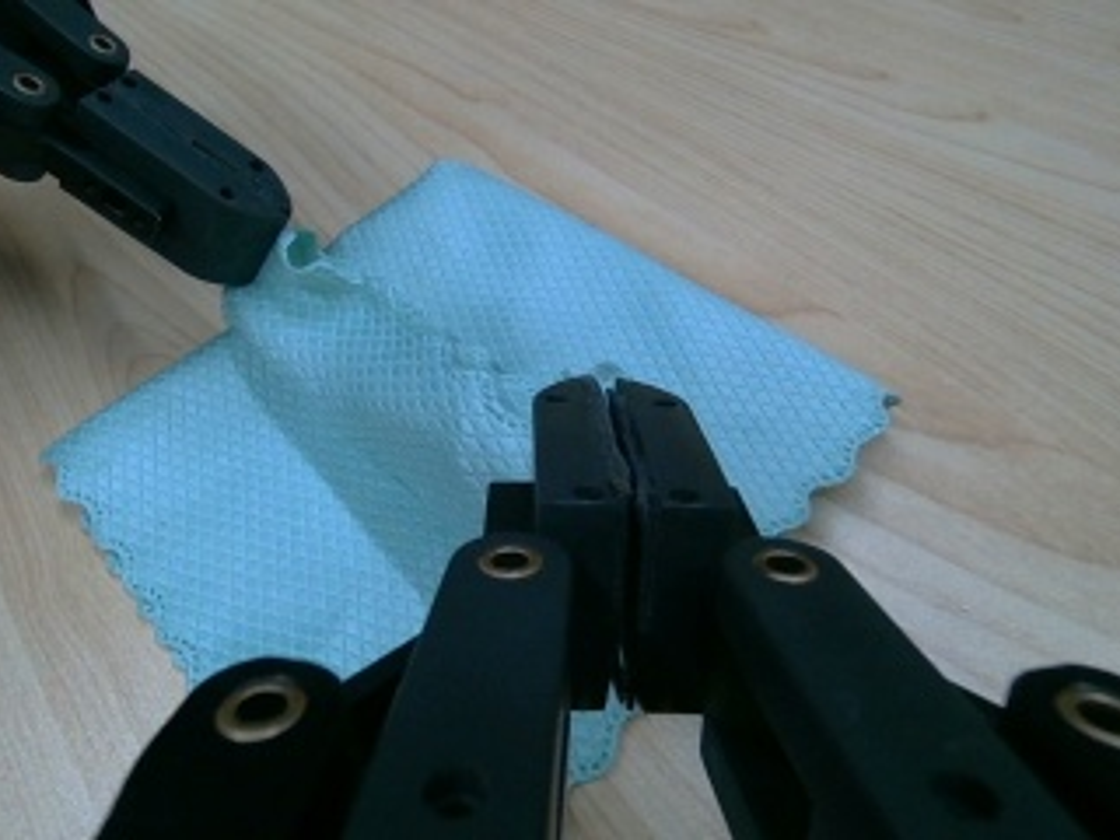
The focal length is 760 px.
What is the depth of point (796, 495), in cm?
13.7
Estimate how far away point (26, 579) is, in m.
0.152
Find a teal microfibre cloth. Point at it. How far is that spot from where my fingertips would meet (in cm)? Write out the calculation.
Where the fingertips would meet: at (601, 464), depth ≈ 11.2 cm
Teal microfibre cloth: at (278, 481), depth ≈ 15.9 cm
Forward = object depth - fingertip depth = 15.9 - 11.2 = 4.7 cm
Right of the fingertips ≈ -6.4 cm
Down from the fingertips ≈ 0.6 cm
Distance = sqrt(forward^2 + right^2 + down^2) = sqrt(4.7^2 + (-6.4)^2 + 0.6^2) = 8.0 cm
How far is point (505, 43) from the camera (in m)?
0.267
